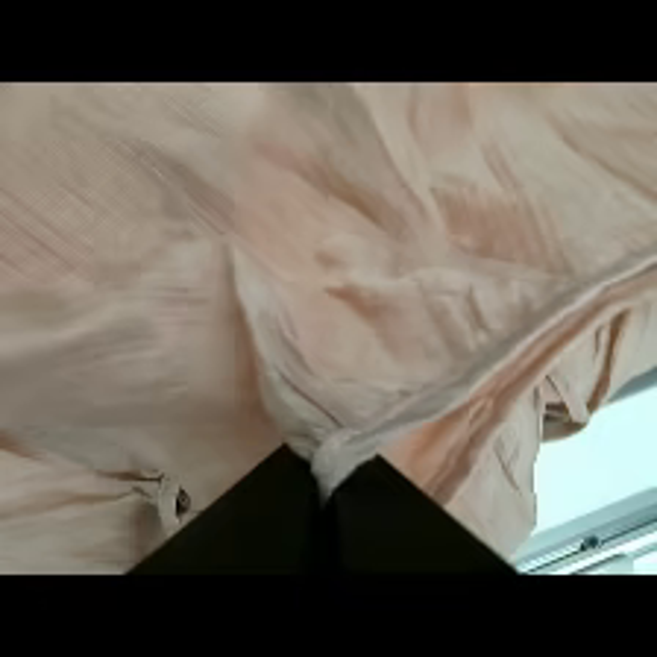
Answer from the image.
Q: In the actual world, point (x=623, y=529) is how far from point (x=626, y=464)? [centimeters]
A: About 3.8 cm apart.
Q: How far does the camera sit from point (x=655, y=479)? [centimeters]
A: Maybe 38.1 cm.
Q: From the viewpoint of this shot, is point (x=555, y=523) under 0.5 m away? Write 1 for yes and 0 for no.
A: 1
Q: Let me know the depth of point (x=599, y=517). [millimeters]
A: Point (x=599, y=517) sits about 379 mm away.
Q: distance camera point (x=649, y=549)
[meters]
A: Roughly 0.378 m from the viewpoint.
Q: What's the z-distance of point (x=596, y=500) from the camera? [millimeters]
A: I'd say 376 mm.
